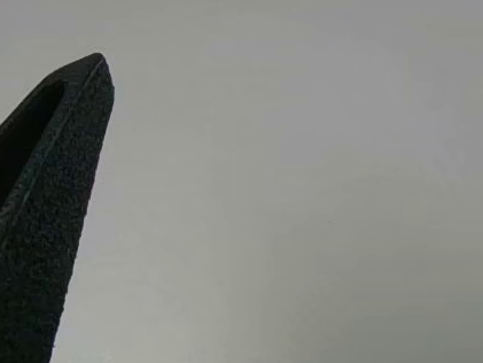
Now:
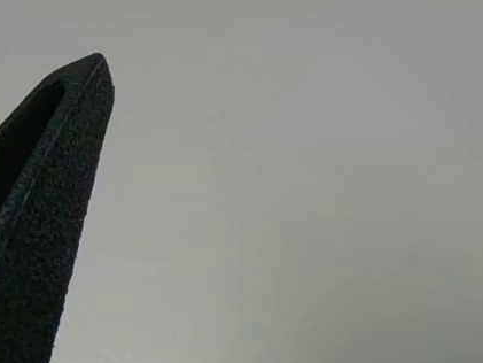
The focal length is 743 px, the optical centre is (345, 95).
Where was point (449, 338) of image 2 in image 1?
[449, 341]
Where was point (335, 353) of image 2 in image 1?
[335, 356]
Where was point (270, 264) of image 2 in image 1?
[269, 267]
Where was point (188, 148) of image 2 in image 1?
[186, 149]
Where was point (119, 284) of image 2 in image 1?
[117, 286]
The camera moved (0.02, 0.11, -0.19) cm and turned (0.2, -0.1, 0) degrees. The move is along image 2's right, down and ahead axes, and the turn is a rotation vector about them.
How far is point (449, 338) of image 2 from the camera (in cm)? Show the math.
In image 1: (449, 341)
Lens distortion: small
Without the rotation = (449, 341) rotated by (-0.2, 0.1, 0) degrees = (450, 344)
Disparity in y = 344 - 338 = 6 px, too small to triangulate
Estimated depth ~ 23.2 cm
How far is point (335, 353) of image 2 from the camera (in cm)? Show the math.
In image 1: (335, 356)
Lens distortion: small
Without the rotation = (335, 356) rotated by (-0.2, 0.1, 0) degrees = (336, 359)
Disparity in y = 359 - 353 = 6 px, too small to triangulate
Estimated depth ~ 22.9 cm
